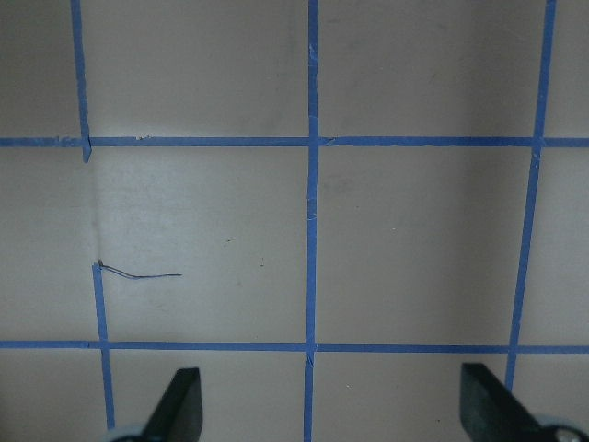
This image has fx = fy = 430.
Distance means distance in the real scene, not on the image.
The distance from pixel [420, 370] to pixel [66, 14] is 55.5 centimetres.
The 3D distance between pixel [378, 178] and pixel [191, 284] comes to 24.5 centimetres.
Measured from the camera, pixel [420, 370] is 51.1 centimetres away.
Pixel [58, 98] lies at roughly 45.3 centimetres from the camera.
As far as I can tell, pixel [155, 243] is 48.4 centimetres from the camera.
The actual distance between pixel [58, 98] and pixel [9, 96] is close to 5.3 centimetres.
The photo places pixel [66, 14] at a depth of 43.6 centimetres.
